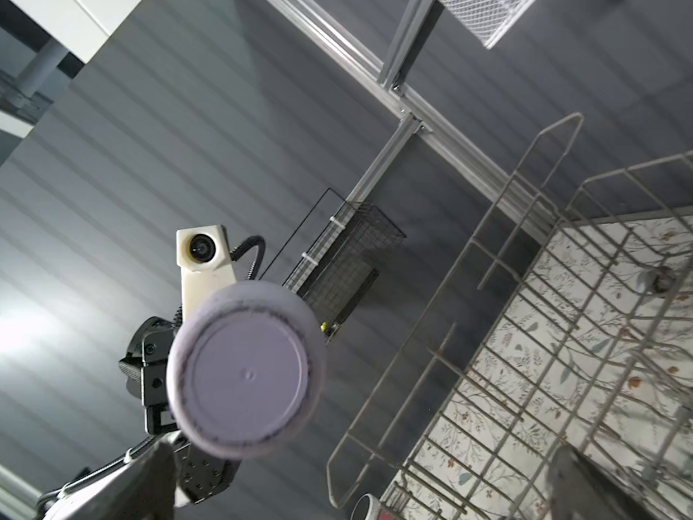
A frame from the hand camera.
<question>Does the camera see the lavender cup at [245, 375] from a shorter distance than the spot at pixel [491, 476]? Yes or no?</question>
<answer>Yes.</answer>
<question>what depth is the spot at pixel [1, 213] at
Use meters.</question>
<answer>0.729 meters.</answer>
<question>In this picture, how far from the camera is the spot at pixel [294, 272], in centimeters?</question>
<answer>77.1 centimeters.</answer>
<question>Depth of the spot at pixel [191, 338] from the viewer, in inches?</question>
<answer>5.3 inches.</answer>
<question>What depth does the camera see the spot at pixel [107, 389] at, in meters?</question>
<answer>0.754 meters.</answer>
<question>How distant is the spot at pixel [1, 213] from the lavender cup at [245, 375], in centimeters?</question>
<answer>86.4 centimeters.</answer>
